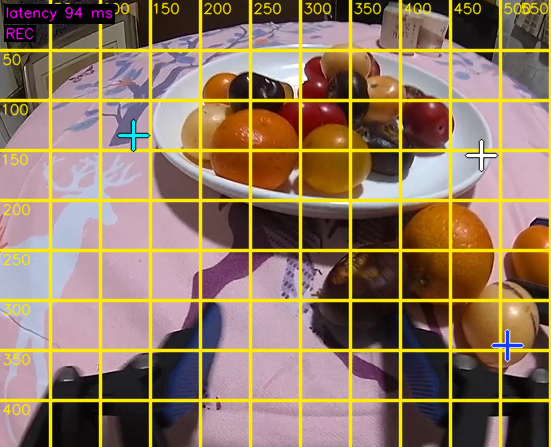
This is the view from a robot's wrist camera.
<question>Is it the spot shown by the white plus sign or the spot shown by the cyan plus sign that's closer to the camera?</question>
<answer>the spot shown by the white plus sign</answer>
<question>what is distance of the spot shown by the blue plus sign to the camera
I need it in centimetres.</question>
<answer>8.1cm</answer>
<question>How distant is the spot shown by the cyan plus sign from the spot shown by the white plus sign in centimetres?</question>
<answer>27.8cm</answer>
